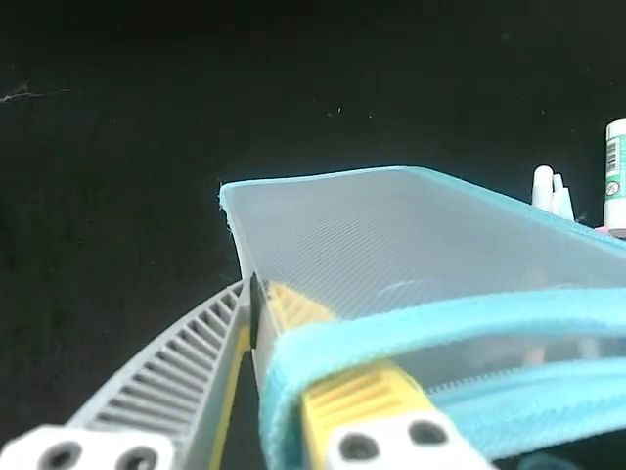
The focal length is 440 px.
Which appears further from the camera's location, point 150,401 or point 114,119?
point 114,119

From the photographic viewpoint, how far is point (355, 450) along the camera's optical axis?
70 mm

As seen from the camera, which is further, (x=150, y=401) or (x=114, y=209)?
(x=114, y=209)

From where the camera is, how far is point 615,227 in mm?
302

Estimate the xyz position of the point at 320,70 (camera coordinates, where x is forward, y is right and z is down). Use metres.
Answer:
(0.379, 0.015, -0.135)

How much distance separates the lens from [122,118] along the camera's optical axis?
37.2 cm

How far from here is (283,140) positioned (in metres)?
0.362

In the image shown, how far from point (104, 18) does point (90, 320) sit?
0.266 m

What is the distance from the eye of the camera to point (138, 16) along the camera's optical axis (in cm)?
39.9

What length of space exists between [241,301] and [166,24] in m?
0.353

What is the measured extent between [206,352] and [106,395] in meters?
0.023

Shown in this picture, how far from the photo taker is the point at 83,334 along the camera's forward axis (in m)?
0.319

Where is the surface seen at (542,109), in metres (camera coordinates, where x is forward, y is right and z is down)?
(0.365, 0.196, -0.098)

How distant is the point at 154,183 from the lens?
355 mm

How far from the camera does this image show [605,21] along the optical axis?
1.276ft

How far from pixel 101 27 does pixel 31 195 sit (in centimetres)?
16.1

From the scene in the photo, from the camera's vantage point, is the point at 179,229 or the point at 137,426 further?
the point at 179,229

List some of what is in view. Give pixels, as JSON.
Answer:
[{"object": "pouch", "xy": [411, 236]}]
